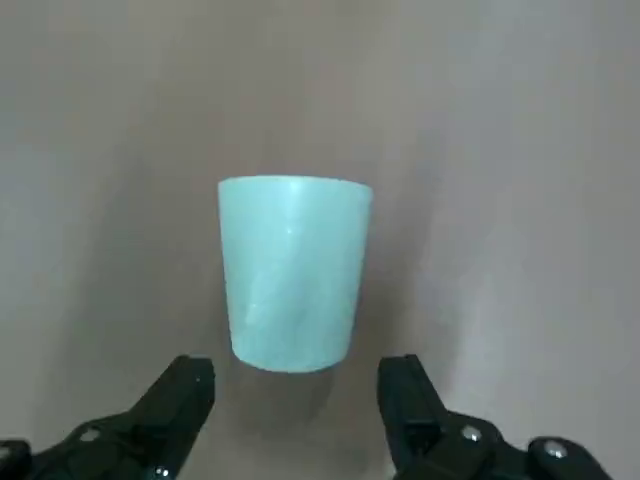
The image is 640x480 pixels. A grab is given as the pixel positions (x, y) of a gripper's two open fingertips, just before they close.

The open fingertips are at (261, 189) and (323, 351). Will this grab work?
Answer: No

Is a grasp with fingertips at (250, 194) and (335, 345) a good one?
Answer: No

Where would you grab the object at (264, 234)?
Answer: [[213, 276], [386, 277]]

